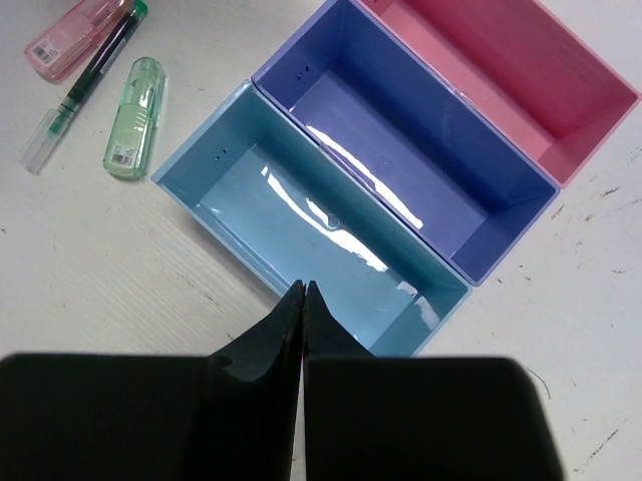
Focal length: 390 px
Find the distance between the pale green marker located at (125, 160) and the pink marker located at (61, 49). Roughly is fine. Tell me briefly. Answer: Around 9 cm.
What's the z-distance of the pale green marker located at (125, 160) from the camera? Roughly is fine. Tell me briefly. Answer: It's roughly 26 cm from the lens.
Give me a length estimate for the pale green marker located at (125, 160). Roughly is fine. Tell me briefly. Answer: 9 cm or so.
